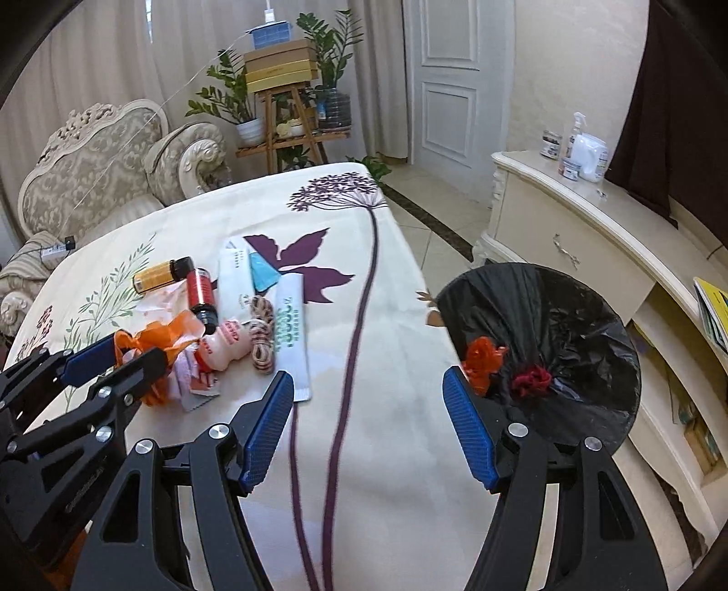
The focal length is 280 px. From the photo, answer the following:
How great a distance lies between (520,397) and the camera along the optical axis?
280mm

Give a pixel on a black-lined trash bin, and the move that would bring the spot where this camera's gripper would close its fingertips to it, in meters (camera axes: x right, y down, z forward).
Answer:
(568,318), offset (0.280, -0.018, 0.188)

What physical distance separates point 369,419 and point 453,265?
1137mm

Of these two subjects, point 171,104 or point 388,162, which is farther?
point 388,162

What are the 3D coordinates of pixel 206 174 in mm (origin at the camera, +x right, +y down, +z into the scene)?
(-702, -571, 977)

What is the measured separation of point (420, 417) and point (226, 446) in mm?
101

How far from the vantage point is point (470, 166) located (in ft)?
4.992

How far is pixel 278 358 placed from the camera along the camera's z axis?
166 millimetres

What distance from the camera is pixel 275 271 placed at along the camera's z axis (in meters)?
0.229

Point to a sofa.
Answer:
(100, 167)

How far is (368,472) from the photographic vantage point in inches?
4.75

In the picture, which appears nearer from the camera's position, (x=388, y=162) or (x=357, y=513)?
(x=357, y=513)

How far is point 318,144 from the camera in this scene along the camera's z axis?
50.49 inches

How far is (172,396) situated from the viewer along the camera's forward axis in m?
0.148

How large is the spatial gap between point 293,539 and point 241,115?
1.543 metres

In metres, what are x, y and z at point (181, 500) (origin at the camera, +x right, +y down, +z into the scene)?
(-0.108, 0.114, 0.105)

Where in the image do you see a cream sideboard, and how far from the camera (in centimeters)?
[591, 237], 56.9 centimeters

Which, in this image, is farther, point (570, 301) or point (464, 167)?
point (464, 167)

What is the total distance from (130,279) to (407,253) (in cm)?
32.6

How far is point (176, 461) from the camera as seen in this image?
6.1cm
